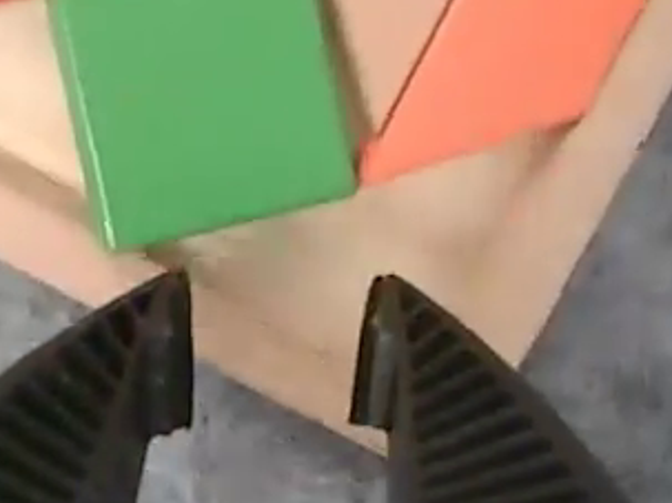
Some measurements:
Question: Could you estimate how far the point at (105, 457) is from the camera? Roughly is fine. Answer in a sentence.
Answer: Its depth is about 10 centimetres.

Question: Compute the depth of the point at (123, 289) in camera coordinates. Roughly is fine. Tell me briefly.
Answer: Roughly 14 centimetres from the viewpoint.

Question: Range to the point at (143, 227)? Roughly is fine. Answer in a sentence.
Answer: It's roughly 14 centimetres from the lens.

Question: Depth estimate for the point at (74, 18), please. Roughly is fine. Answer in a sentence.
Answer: The camera is 13 centimetres from the point at (74, 18).

